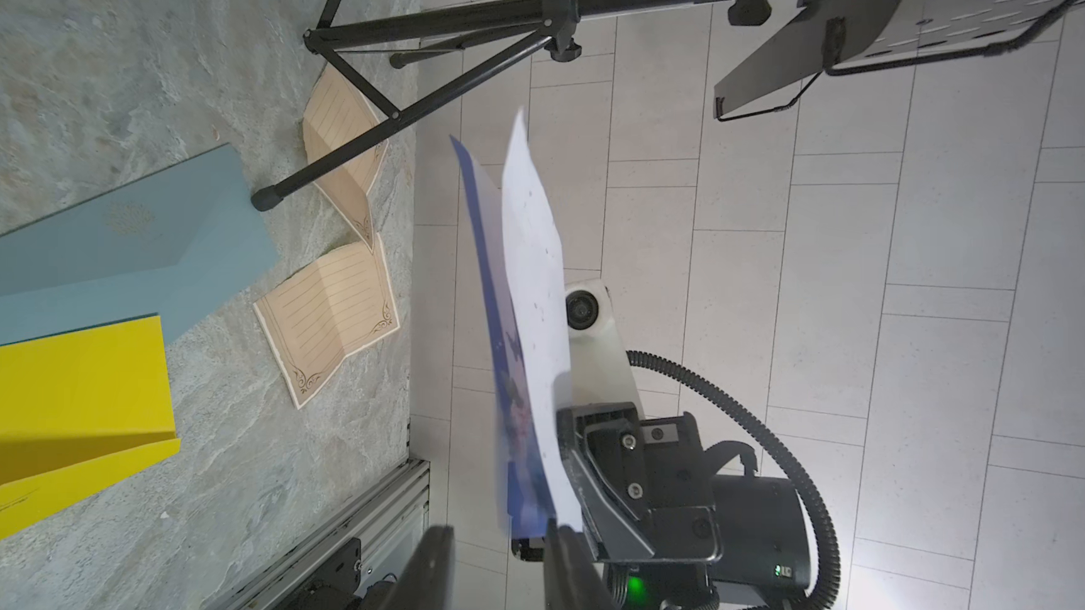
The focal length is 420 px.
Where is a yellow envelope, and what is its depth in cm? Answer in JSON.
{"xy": [44, 419], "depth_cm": 26.8}
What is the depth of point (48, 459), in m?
0.263
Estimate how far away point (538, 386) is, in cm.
14.0
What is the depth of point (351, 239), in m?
0.535
